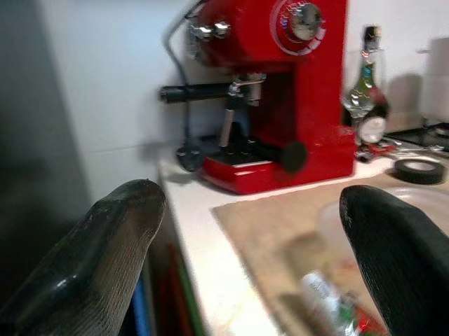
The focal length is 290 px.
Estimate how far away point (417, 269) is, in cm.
6.2
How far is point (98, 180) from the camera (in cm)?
57.6
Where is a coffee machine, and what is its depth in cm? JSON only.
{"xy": [279, 47], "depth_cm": 38.5}
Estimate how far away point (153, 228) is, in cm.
9.3
